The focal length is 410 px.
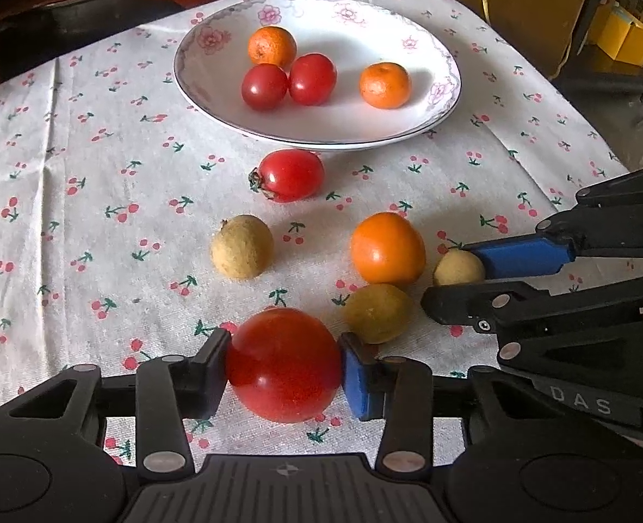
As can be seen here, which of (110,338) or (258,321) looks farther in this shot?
(110,338)

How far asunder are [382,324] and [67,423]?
0.123 m

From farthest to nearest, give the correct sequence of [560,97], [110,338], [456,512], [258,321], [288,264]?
[560,97] → [288,264] → [110,338] → [258,321] → [456,512]

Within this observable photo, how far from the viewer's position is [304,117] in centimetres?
23.5

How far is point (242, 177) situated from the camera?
0.217m

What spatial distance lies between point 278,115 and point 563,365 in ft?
0.666

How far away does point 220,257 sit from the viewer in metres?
0.169

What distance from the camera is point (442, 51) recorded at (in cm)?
24.7

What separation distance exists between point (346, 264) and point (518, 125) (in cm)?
18.2

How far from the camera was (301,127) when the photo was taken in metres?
0.230

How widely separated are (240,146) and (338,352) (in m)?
0.147

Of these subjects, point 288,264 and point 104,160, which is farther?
point 104,160

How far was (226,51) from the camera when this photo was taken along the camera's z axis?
25.6 centimetres

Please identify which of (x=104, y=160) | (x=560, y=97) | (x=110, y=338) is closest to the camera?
(x=110, y=338)

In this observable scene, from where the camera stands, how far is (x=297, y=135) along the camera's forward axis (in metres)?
0.224

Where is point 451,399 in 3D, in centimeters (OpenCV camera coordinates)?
(3.2, 3.4, 9.2)

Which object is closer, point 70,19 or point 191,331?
point 191,331

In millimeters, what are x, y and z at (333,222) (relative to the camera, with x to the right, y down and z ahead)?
(6, -20, 207)

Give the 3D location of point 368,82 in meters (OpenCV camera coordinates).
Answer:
(0.030, -0.108, 0.230)

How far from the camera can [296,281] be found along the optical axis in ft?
0.615

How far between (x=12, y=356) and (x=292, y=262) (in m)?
0.146

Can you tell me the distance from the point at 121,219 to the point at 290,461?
0.577 feet

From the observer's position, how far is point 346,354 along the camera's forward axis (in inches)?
5.07
